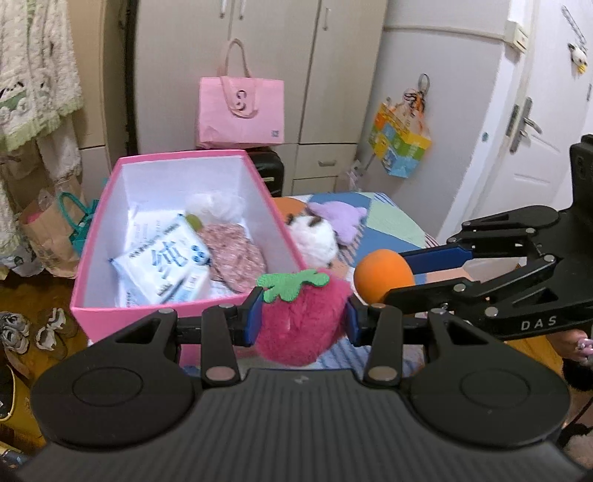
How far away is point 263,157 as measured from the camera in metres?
1.01

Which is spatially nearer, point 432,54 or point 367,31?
point 432,54

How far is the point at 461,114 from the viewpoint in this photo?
0.78 meters

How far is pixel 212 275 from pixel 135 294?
101 millimetres

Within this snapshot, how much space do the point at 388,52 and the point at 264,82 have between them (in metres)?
0.64

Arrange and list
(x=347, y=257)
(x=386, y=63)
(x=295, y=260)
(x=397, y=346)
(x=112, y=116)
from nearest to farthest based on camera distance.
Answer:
(x=397, y=346) < (x=295, y=260) < (x=347, y=257) < (x=112, y=116) < (x=386, y=63)

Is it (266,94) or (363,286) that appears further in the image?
(266,94)

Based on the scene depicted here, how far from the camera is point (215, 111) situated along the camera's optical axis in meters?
0.89

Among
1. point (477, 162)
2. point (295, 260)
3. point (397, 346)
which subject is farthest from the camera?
point (477, 162)

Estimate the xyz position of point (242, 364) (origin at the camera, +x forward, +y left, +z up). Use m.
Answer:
(0.255, 0.058, -0.140)

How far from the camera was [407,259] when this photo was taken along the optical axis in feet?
0.63

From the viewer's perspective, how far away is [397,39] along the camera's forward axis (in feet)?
3.28

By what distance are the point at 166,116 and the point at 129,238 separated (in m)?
0.74

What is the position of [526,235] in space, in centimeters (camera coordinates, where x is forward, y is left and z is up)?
(14.3, -15.7, -0.5)

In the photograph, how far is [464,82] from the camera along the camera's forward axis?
0.74 m

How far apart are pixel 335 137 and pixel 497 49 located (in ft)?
2.88

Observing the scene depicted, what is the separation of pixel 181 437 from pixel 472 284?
0.15 meters

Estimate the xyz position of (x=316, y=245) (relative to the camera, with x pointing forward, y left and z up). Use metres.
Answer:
(0.354, -0.022, -0.022)

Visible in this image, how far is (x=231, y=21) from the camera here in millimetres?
788

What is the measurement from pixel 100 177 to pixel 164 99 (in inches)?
19.47

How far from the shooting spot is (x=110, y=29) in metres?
0.70

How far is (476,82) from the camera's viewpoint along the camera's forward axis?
689mm
